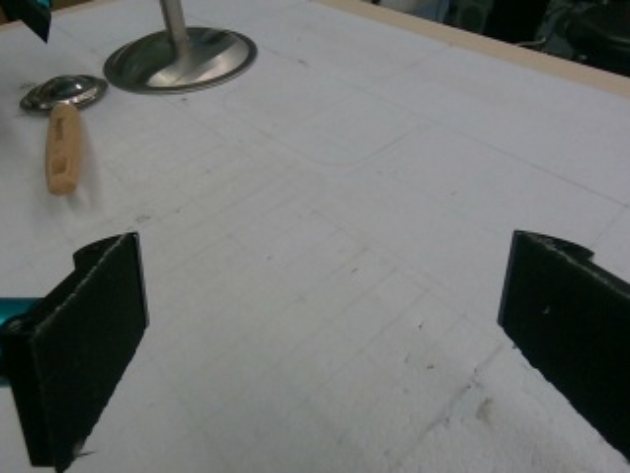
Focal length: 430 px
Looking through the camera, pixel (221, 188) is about 0.268 m away.
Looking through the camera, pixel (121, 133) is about 0.313 m away.
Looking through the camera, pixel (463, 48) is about 0.419 m away.
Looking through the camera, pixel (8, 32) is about 0.466 m away.
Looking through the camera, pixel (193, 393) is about 0.174 m away.
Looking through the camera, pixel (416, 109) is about 0.337 m away.
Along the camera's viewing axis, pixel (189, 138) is 0.307 m out.
